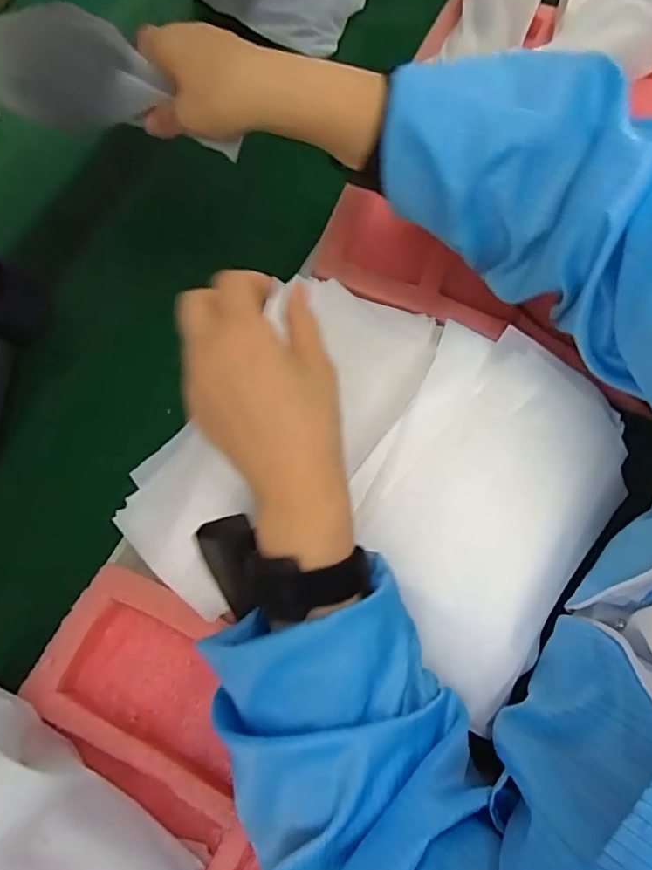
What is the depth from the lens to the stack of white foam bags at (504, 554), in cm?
38.4
